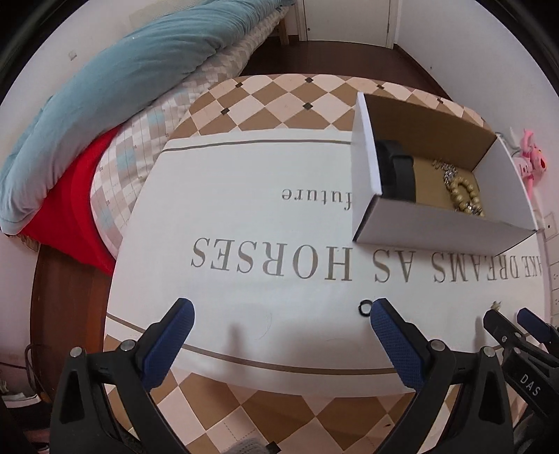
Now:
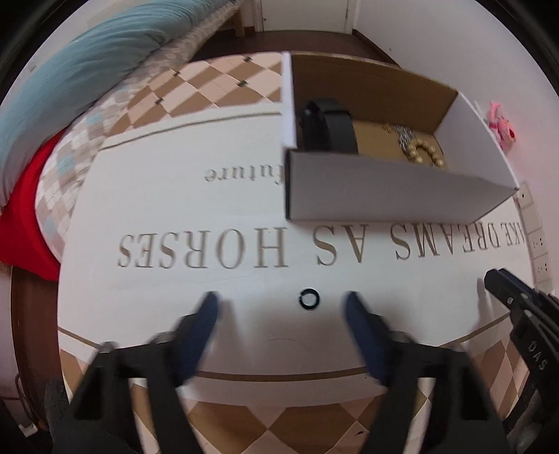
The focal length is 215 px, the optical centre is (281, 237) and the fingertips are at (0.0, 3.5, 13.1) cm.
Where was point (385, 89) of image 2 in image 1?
[438, 131]
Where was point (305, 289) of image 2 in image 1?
[364, 300]
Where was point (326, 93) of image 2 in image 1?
[390, 133]
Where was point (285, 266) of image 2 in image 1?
[350, 280]
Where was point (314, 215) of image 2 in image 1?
[375, 240]
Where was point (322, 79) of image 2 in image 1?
[387, 119]
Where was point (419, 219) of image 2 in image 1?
[455, 250]
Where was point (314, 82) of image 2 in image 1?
[381, 121]
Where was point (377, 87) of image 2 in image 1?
[431, 129]
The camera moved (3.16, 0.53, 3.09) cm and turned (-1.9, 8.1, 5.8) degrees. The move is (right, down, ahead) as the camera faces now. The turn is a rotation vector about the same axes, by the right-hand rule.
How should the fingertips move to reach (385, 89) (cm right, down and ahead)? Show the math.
Same point in image 1: (438, 131)
Lens distortion: too large to triangulate
Estimated depth ≈ 14.5 cm
Right of the camera ≈ 9.7 cm
Down from the camera ≈ -13.7 cm
Offset = (right, down, depth) − fingertips = (9.7, -13.7, 14.5) − (0.0, 3.5, 13.1) = (9.7, -17.2, 1.4) cm
Would the fingertips close on that exact spot? no
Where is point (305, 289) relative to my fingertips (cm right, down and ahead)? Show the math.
Same point in image 1: (364, 300)
Lens distortion: too large to triangulate
Estimated depth ≈ 13.4 cm
Right of the camera = (x − centre x) × depth ÷ focal length = (305 − 281) × 13.4 ÷ 215 = 1.5 cm
Down from the camera = (y − centre y) × depth ÷ focal length = (289 − 237) × 13.4 ÷ 215 = 3.2 cm
Offset = (right, down, depth) − fingertips = (1.5, 3.2, 13.4) − (0.0, 3.5, 13.1) = (1.5, -0.3, 0.3) cm
Would the fingertips close on that exact spot? yes
